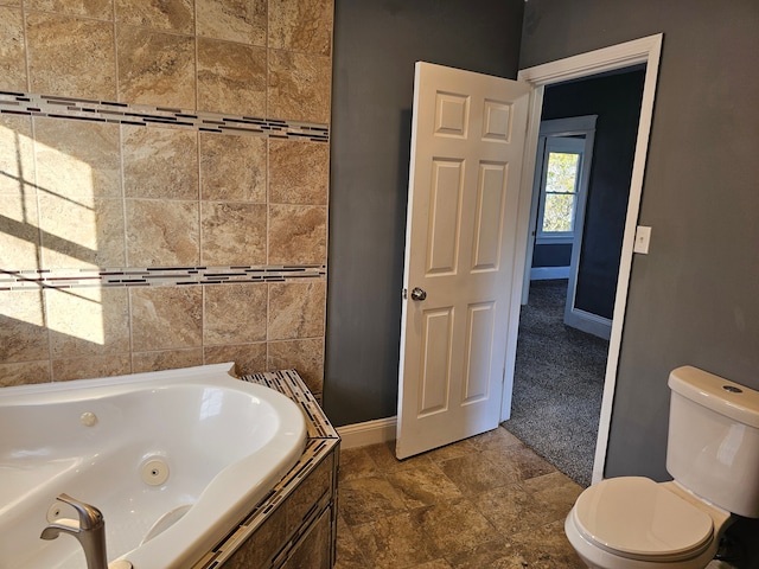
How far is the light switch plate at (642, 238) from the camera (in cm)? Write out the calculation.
Endpoints: (644, 225), (640, 254)
Real span ≈ 11.7 cm
Span in the image = √((644 − 640)² + (254 − 225)²) = 29 px
Focal length ≈ 500 px
Depth = focal length × real span ÷ span in the image = 500 × 11.7 ÷ 29 = 201.7 cm
